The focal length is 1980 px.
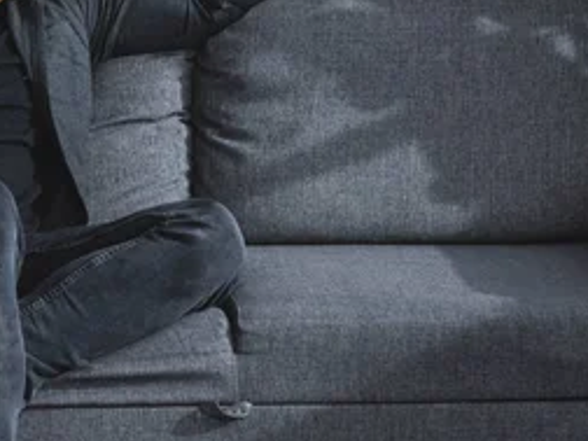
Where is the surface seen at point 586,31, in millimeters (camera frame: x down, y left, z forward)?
(-315, -487, 3335)

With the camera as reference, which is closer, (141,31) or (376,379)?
(376,379)

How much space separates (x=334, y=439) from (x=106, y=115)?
77 centimetres

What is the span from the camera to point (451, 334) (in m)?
2.73

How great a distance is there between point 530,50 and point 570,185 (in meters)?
0.23

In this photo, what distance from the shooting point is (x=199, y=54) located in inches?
130

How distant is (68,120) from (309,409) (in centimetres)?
65

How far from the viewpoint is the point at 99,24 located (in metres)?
3.19

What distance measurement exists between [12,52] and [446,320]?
2.71 ft

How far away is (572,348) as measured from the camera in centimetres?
274

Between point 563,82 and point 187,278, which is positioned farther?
point 563,82

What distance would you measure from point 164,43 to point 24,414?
80 cm

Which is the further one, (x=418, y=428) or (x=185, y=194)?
(x=185, y=194)

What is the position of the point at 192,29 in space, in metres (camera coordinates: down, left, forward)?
(-0.31, 0.17, 3.23)

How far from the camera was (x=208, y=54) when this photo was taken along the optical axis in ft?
10.8

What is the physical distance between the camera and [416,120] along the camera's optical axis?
10.6ft

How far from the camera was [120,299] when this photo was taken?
2.65m

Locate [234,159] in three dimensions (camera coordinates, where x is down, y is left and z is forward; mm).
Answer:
(-99, 97, 3225)

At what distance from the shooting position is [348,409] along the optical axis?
272 centimetres

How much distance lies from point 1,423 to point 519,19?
1.26 meters

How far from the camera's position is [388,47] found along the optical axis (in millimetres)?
3264
